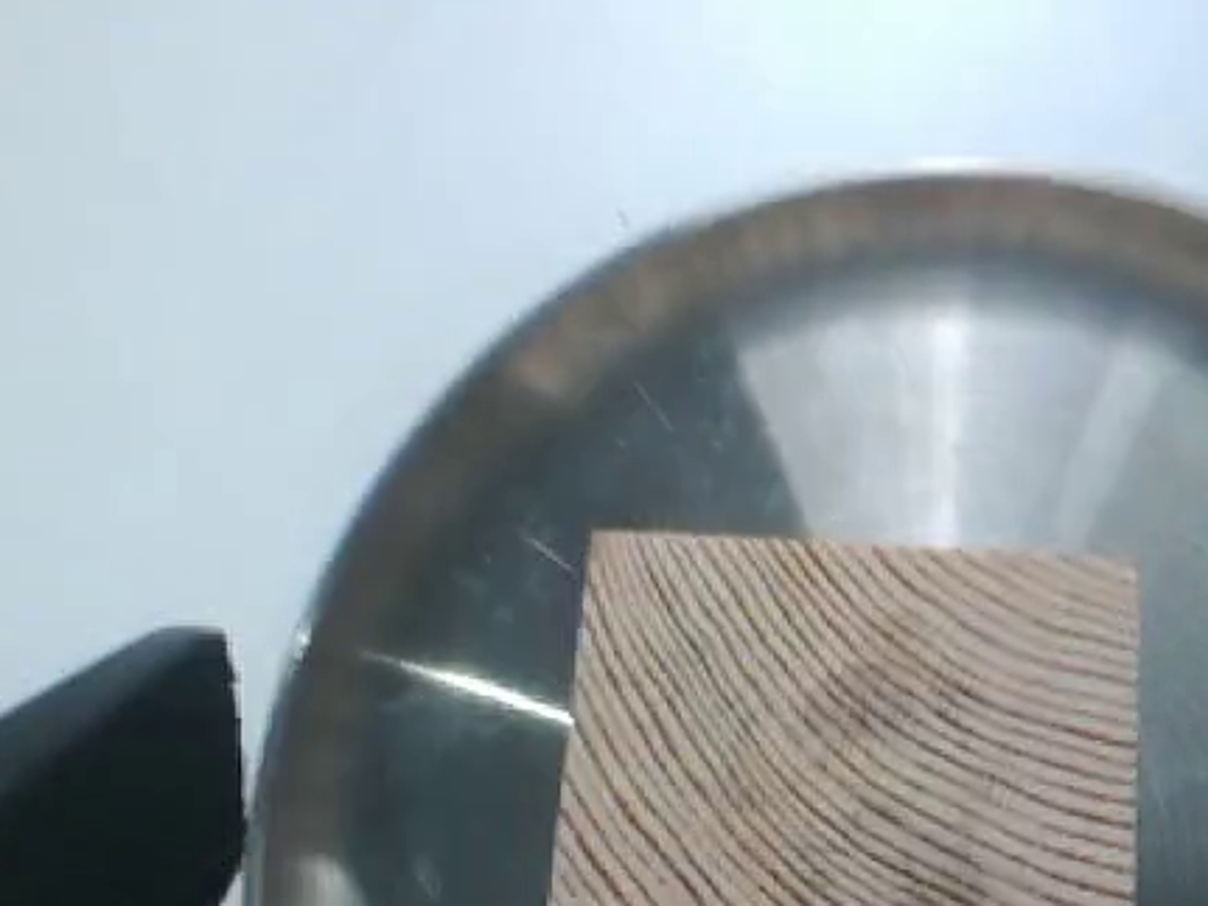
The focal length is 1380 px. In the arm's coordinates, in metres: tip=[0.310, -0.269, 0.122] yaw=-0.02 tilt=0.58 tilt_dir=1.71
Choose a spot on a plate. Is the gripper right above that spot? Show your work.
Plate: at (447, 528)
Spot straight below the gripper: (864, 742)
Error right in the picture ≈ -0.086 m
Error up in the picture ≈ 0.042 m
Picture right, in the arm's axes = (cos(yaw), sin(yaw)) = (cos(-0.02), sin(-0.02)) = (1.000, -0.020)
Picture up, in the arm's axes = (-sin(yaw), cos(yaw)) = (0.020, 1.000)
Move = error right × picture right + error up × picture up = -0.086 × (1.000, -0.020) + 0.042 × (0.020, 1.000) = (-0.085, 0.044) m
New position = tip + move = (0.310, -0.269) + (-0.085, 0.044) = (0.225, -0.225) m
Distance to move = √((-0.085)² + 0.044²) = 0.096 m
Lined up (within 0.02 m)? 0.096 ≥ 0.02, so no
